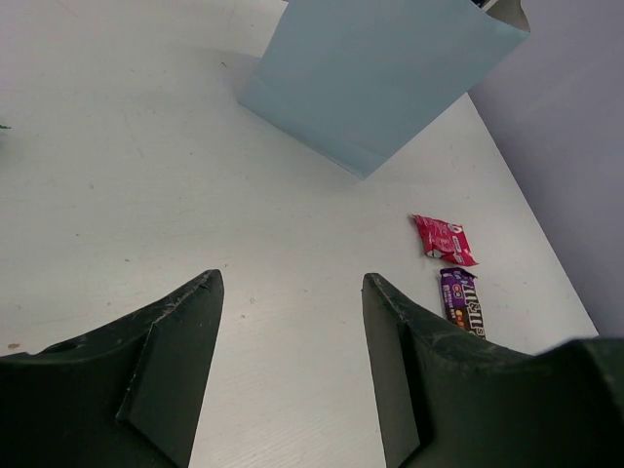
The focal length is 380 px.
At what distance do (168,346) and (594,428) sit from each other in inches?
3.31

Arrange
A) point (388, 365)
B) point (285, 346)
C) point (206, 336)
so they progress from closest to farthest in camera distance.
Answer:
point (388, 365) < point (206, 336) < point (285, 346)

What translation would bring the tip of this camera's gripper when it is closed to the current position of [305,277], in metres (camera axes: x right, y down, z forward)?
(0.006, 0.029, 0.292)

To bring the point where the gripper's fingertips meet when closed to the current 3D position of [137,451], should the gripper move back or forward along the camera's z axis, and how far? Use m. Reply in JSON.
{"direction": "back", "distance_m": 0.069}

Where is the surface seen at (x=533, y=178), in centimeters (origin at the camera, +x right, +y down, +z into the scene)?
(48.5, -12.5, 80.4)

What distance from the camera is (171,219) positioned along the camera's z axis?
0.39 m

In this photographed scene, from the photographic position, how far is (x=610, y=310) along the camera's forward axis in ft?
2.36

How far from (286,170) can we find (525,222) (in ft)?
1.69

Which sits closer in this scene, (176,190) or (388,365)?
(388,365)

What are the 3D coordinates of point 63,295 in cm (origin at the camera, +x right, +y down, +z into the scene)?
(-20.2, 4.9, 31.8)

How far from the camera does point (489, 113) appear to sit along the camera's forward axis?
2.834 feet

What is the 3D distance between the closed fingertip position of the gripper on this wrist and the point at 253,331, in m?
0.25

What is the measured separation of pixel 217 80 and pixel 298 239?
240 mm

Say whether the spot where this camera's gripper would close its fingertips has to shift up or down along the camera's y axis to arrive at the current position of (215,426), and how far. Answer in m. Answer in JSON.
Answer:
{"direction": "down", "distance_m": 0.149}

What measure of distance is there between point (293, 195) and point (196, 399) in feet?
1.25

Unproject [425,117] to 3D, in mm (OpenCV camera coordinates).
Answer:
(142, -141, 446)

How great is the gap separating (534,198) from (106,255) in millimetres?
817

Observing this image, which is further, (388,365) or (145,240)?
(145,240)

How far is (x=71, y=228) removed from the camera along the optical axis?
0.34 meters

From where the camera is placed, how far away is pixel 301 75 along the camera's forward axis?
1.433ft

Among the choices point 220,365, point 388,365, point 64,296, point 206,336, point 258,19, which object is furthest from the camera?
point 258,19

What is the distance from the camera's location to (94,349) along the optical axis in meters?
0.07

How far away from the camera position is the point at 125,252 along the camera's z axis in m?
0.36

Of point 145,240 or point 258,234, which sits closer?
point 145,240

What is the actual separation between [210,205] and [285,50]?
0.619 feet

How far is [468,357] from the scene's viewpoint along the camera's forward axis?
66mm

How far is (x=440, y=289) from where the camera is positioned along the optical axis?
54.2 cm
